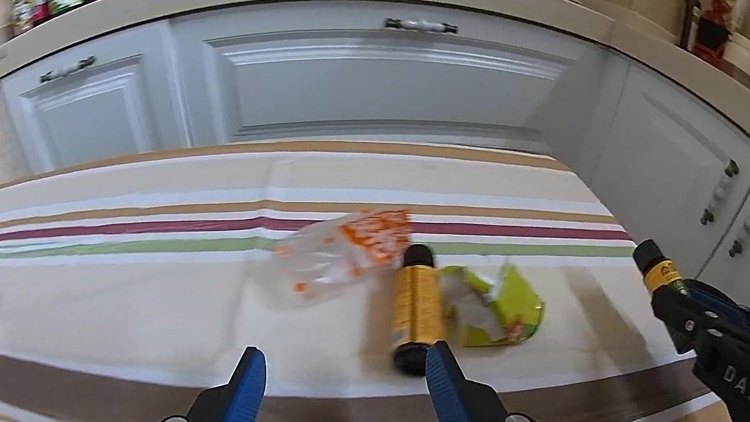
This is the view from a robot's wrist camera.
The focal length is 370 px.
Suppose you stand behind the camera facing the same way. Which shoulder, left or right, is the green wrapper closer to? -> Right
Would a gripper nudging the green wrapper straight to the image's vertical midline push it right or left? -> Left
